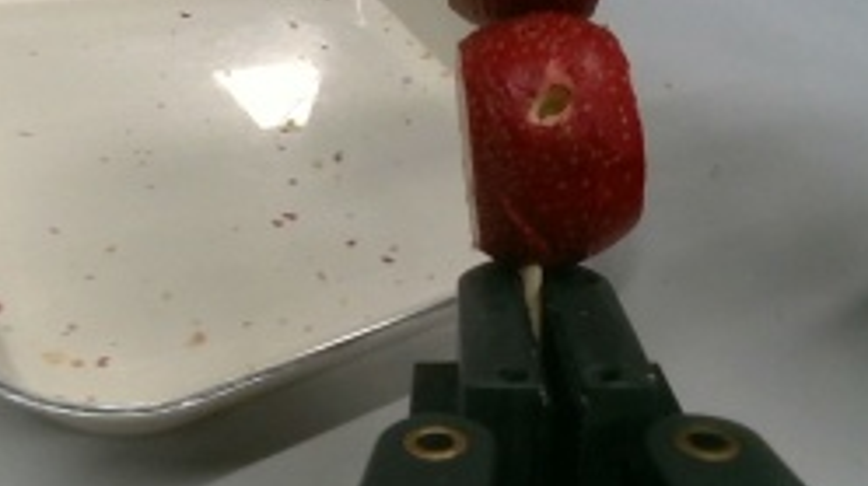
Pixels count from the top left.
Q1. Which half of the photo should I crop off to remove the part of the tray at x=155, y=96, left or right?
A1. left

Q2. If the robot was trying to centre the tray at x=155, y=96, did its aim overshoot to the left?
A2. no

